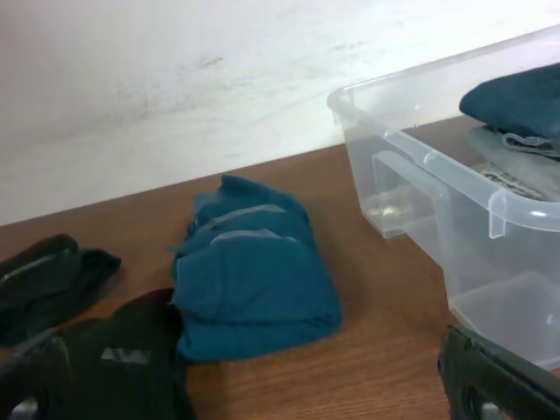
**Question:** The garment @ [40, 287] is the destination. Which way should the blue cloth @ [254, 298] be pushed: left or right?
**Answer:** left

**Question:** Will moving the gripper forward by 9.9 centimeters overshoot the garment @ [40, 287] at the fingertips? (yes/no)
**Answer:** no

